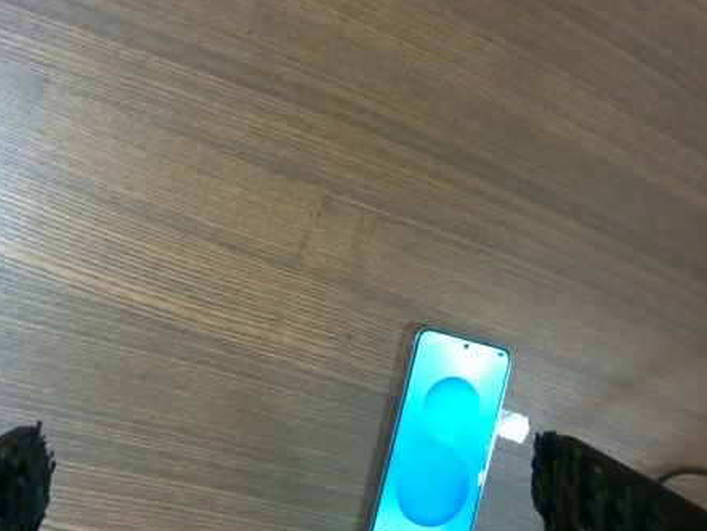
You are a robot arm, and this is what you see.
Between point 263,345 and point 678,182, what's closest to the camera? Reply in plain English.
That's point 263,345.

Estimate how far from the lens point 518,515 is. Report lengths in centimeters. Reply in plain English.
36.0 centimetres or so.

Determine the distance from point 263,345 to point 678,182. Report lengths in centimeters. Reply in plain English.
About 34.5 centimetres.

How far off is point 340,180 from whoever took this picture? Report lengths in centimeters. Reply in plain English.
Maybe 32.5 centimetres.

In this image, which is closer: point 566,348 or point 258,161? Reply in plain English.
Point 258,161 is the nearer one.

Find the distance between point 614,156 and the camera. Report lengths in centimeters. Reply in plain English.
Estimated at 40.4 centimetres.

